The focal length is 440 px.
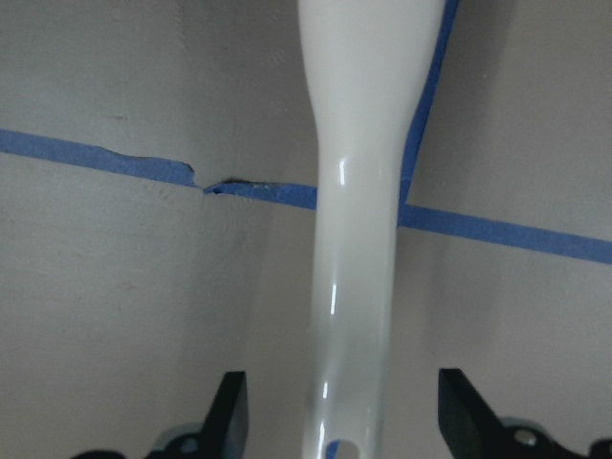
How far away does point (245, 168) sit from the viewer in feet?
0.60

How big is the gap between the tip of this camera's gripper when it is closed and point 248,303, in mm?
66

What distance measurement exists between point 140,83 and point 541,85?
152 millimetres

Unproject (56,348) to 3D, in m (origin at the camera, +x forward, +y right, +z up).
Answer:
(0.225, -0.127, -0.060)

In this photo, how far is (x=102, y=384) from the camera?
232 mm

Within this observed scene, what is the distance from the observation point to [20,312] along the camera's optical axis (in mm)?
218

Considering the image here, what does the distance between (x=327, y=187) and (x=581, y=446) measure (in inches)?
8.29

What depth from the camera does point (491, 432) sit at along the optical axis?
4.45 inches

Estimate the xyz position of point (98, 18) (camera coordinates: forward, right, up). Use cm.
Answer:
(16.4, -7.8, 7.9)

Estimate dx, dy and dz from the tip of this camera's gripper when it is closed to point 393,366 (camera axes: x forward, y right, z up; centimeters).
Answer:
(5.5, 3.0, -0.8)

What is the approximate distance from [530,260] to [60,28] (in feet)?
0.69

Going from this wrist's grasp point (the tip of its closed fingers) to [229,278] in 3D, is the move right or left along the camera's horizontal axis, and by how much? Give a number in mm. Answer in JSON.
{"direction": "left", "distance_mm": 47}

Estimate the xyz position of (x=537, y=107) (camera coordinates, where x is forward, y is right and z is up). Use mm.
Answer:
(166, 86, 46)

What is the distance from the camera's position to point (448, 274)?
0.20m

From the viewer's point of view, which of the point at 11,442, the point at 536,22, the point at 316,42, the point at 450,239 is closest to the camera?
the point at 316,42

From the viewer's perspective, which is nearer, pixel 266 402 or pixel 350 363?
pixel 350 363

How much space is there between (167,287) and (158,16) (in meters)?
0.11

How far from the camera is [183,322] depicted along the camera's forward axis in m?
0.21

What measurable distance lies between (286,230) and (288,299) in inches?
1.35

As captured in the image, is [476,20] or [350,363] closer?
[350,363]

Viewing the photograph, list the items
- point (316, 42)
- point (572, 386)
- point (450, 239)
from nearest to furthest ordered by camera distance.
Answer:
point (316, 42)
point (450, 239)
point (572, 386)

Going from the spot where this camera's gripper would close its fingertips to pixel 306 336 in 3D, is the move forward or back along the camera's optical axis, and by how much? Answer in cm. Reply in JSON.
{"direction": "forward", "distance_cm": 5.2}

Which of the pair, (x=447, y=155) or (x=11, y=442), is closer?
(x=447, y=155)

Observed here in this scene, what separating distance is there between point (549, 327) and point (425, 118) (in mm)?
113

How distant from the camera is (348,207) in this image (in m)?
0.12

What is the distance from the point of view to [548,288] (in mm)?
194

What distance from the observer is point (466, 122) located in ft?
0.56
